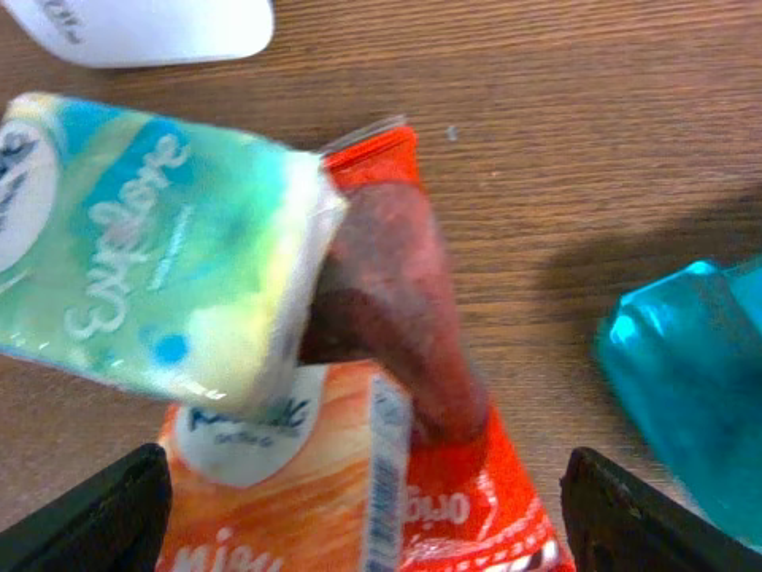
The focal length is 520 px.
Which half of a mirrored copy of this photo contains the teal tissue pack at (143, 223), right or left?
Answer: right
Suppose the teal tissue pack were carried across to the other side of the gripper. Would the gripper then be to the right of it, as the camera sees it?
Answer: no
